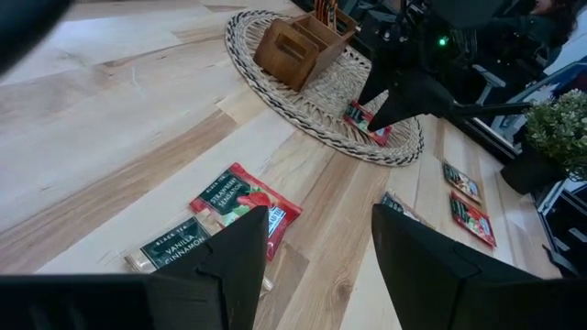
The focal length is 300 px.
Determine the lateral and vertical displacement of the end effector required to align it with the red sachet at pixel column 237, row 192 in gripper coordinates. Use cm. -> 6.1cm to the left / 5.2cm down
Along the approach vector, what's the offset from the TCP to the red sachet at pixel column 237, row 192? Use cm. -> 13.6cm
